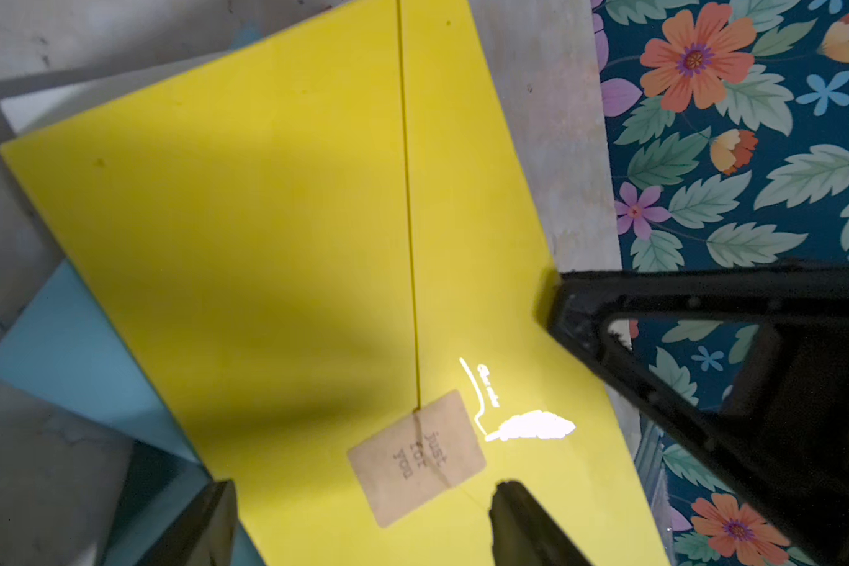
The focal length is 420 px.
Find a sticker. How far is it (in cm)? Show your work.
Location: (421, 456)
Edge pixels: (363, 490), (472, 428)
Size in the image = √((472 − 363)² + (490 − 428)²) = 125 px
True size ≈ 3.5 cm
Distance = focal length × true size ÷ size in the image = 420 × 3.5 ÷ 125 = 11.8 cm
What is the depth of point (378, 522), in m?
0.117
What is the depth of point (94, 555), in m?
0.095
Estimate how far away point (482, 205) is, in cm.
11.5
